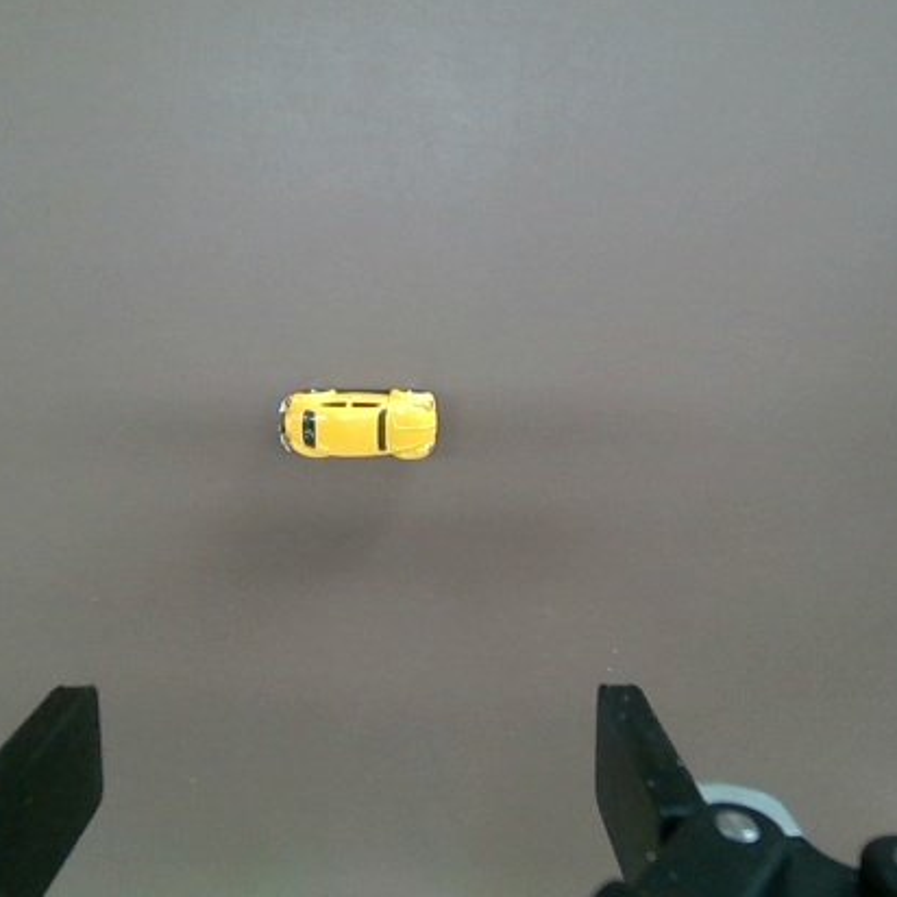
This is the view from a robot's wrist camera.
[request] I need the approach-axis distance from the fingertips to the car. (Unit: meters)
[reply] Approximately 0.406 meters.
